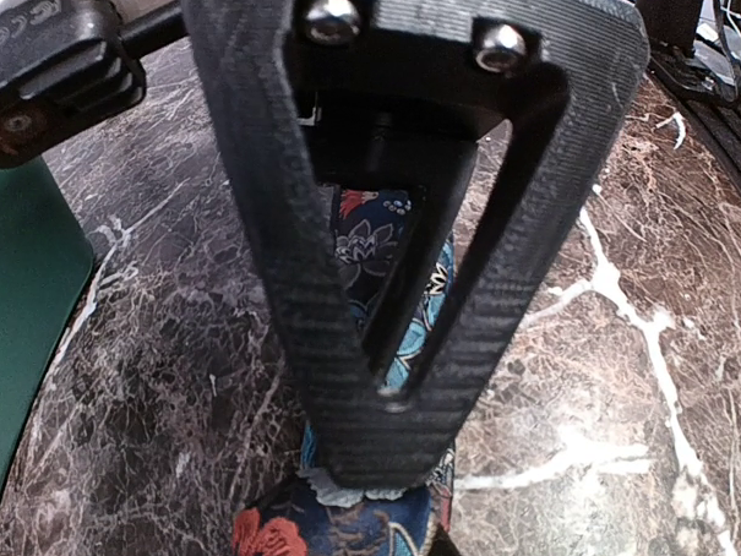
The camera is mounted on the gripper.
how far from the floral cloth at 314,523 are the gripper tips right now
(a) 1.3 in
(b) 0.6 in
(a)
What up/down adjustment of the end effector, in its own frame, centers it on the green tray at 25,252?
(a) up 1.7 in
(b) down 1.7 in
(a)
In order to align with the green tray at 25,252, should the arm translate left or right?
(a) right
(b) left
(b)
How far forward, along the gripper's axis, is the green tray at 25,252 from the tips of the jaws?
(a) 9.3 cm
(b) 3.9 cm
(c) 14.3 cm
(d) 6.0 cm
(d)
